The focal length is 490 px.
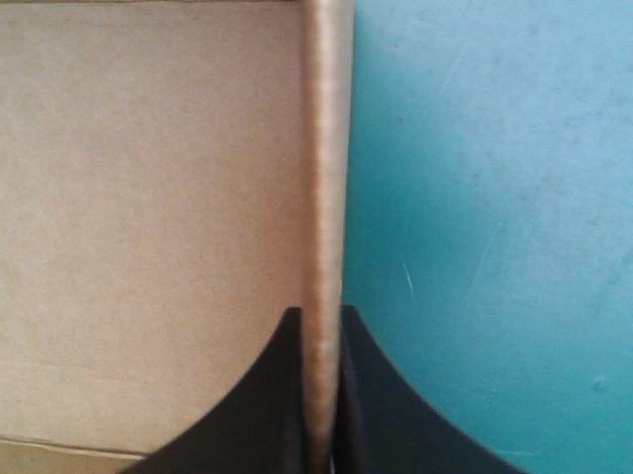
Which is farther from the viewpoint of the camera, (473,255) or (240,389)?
(473,255)

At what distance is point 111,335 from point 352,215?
0.334 feet

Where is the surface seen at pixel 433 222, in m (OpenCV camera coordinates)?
(0.040, 0.003, 0.167)

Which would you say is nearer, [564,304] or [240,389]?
[240,389]

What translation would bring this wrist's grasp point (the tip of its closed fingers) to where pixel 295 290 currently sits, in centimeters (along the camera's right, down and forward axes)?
(-0.8, -0.5, 4.8)

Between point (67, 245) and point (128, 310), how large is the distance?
0.032 m

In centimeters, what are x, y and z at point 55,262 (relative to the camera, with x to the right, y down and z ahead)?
(-9.5, 1.8, 18.1)

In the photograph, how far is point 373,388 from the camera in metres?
0.082

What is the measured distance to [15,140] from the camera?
0.556 feet

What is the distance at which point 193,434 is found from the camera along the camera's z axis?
0.068 m

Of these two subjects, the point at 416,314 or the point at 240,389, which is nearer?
the point at 240,389

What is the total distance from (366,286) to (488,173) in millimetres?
57

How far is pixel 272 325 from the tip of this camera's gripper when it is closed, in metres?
0.056

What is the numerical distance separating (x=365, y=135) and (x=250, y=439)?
11.6 centimetres

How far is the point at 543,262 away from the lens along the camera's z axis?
0.164 meters

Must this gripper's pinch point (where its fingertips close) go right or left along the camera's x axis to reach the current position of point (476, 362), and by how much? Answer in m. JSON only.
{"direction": "right", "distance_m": 0.056}

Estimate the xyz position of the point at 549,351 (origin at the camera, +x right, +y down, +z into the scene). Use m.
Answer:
(0.081, 0.047, 0.170)

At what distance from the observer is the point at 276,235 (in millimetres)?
166

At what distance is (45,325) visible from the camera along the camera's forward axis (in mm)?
189

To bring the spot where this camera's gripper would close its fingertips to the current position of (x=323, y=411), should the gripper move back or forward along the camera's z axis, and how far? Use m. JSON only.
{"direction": "back", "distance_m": 0.029}

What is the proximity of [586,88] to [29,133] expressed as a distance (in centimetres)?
18.1

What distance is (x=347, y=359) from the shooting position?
9.2cm

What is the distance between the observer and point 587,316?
0.166 m

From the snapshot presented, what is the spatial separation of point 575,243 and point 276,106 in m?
0.107

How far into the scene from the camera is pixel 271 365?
0.292 feet
